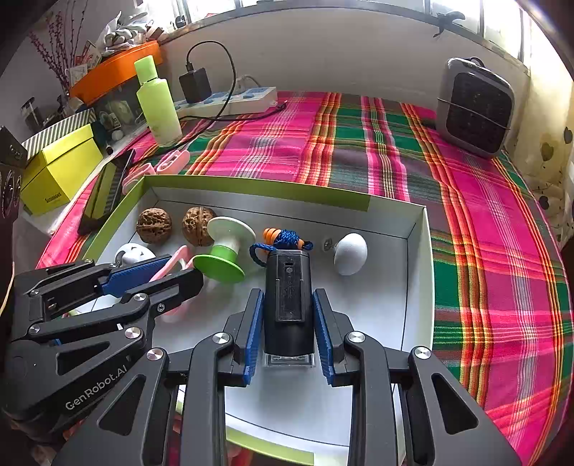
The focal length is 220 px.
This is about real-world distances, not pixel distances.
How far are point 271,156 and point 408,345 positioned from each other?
8.24 inches

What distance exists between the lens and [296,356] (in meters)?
0.098

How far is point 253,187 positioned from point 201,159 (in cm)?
13.0

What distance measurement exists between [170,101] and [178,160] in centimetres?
12.2

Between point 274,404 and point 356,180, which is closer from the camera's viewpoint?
point 274,404

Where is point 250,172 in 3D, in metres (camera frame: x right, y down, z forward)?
(-0.033, -0.067, 0.208)

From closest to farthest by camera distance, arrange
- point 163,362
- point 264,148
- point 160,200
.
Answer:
1. point 163,362
2. point 160,200
3. point 264,148

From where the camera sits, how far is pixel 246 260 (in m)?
0.149

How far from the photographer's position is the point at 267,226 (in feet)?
0.539

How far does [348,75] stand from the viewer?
364 millimetres

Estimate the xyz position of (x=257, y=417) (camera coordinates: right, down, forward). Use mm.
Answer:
(-15, 96, 91)

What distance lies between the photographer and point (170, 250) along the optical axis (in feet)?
0.536

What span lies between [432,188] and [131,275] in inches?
10.09

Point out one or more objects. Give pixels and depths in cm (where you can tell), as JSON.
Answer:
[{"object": "yellow box", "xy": [57, 169]}, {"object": "white knob", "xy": [350, 253], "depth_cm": 12.1}]

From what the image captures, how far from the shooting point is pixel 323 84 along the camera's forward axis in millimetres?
397

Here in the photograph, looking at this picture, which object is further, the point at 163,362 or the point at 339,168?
the point at 339,168

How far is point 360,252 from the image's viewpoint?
121 millimetres

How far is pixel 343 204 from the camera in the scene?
139 millimetres
